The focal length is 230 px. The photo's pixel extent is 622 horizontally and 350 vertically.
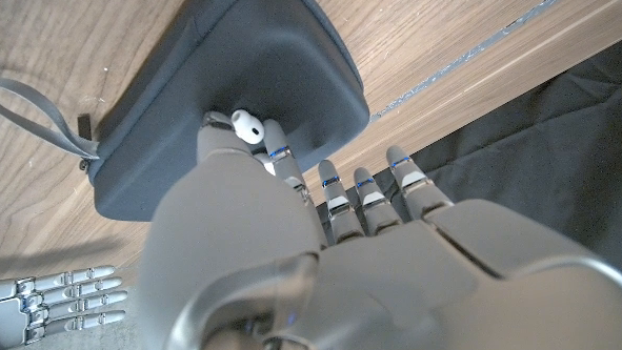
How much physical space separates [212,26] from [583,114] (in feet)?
2.14

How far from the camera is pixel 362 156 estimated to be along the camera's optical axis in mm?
477

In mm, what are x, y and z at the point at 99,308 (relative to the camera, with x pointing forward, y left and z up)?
(341, 322, -187)

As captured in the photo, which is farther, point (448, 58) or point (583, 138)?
point (583, 138)

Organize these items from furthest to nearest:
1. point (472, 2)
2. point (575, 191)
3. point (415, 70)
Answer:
point (575, 191) → point (415, 70) → point (472, 2)

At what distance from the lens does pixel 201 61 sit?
0.13 m

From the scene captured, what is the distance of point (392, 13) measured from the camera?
0.714ft

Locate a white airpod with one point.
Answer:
(247, 124)

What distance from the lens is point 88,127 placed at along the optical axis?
0.647ft

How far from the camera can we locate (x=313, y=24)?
0.13 m

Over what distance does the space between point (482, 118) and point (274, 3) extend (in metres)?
0.58

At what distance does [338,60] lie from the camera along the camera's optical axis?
15.9 cm

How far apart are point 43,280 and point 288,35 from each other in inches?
18.59

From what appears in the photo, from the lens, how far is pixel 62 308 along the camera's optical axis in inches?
12.77

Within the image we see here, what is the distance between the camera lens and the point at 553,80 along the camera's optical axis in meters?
0.49

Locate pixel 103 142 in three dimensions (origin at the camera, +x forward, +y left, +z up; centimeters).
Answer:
(17.4, 15.8, 2.3)

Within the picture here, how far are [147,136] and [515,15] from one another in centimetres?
39.2

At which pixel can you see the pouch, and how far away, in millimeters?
[257, 60], 121 millimeters

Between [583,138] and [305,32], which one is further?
[583,138]
